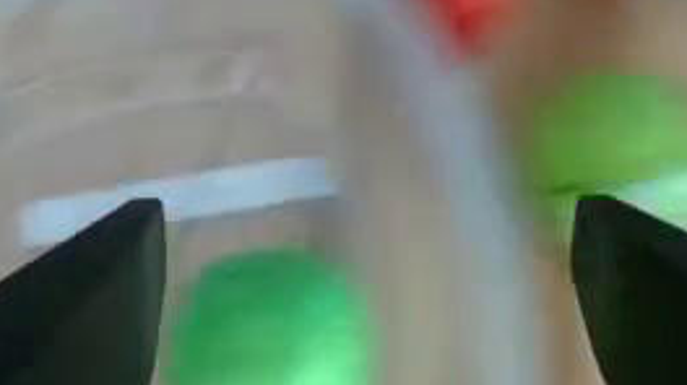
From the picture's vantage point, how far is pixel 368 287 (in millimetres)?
242

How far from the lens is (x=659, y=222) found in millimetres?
99

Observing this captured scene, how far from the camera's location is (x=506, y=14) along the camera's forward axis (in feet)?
0.835

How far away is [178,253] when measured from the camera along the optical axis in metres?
0.238

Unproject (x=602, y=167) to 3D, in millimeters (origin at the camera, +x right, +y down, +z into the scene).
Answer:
(63, -7, 212)

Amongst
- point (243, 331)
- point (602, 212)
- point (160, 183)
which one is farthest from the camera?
point (160, 183)

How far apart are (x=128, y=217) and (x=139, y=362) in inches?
0.65

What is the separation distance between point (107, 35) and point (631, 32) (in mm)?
157

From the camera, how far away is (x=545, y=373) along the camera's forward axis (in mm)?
243

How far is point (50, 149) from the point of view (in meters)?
0.239

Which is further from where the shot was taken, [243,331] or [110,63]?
[110,63]

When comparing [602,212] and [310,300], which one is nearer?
[602,212]

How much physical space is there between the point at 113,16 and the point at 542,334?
153mm

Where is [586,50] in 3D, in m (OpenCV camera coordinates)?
(0.073, -0.043, 0.255)

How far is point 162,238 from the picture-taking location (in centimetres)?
10.3

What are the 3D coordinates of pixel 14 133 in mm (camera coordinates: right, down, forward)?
(-95, -17, 238)

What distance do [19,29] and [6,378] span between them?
0.202m

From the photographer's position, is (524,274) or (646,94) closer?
(646,94)

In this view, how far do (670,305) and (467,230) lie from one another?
0.524 ft

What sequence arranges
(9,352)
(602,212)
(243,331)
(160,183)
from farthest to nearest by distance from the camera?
(160,183)
(243,331)
(602,212)
(9,352)

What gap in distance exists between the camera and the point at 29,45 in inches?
9.49

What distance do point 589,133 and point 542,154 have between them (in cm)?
1.3

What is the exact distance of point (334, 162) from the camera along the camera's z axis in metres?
0.245
